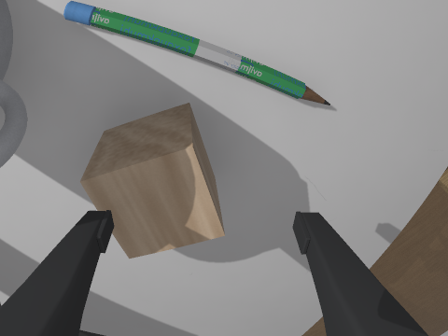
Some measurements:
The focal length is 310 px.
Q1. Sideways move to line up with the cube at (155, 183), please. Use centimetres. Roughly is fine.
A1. The left-right offset of the cube at (155, 183) with respect to the end effector is 2 cm to the left.

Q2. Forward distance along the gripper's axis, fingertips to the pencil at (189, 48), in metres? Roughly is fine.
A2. The along-axis distance from the fingertips to the pencil at (189, 48) works out to 0.05 m.

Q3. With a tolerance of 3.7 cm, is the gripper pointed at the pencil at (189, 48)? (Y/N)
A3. N

